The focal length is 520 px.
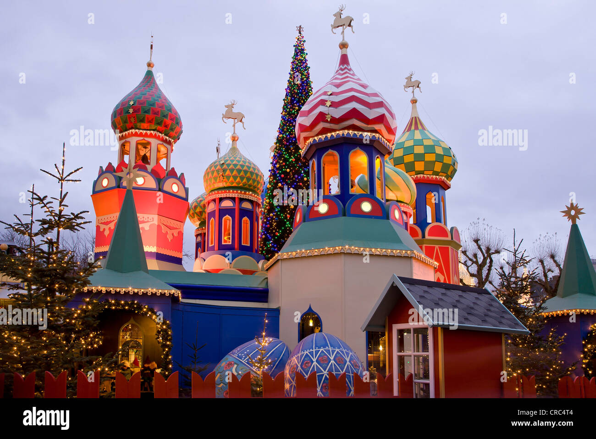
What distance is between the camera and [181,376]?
1434 cm

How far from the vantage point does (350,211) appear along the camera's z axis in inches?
624

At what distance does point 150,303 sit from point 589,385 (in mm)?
9893

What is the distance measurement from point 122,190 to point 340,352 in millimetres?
13838

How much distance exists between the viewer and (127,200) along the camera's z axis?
47.8 feet

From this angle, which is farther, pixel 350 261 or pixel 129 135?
pixel 129 135

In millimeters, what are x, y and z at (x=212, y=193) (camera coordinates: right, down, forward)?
(-4046, -1219, 24531)

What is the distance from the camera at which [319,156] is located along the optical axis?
1698 centimetres

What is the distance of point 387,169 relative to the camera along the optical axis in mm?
21016

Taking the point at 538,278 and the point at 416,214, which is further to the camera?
the point at 538,278

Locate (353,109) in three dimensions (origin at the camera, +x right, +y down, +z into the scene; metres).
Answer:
(1.74, -3.41, 16.25)

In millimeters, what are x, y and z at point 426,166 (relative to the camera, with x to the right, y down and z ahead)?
(5520, -2301, 22453)

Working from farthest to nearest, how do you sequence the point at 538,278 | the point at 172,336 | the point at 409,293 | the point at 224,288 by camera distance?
the point at 538,278 > the point at 224,288 > the point at 172,336 > the point at 409,293

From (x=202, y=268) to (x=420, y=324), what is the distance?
16.9m

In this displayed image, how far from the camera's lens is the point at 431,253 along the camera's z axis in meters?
21.1

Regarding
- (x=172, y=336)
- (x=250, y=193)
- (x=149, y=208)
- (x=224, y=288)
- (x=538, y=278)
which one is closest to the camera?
(x=172, y=336)

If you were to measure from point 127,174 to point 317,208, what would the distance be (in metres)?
6.03

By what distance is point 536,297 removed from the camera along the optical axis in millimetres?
34500

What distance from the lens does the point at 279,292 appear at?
15.8 m

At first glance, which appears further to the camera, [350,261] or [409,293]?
[350,261]

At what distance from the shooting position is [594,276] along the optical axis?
52.5ft

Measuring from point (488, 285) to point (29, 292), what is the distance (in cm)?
2682

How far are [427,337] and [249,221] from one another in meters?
17.6
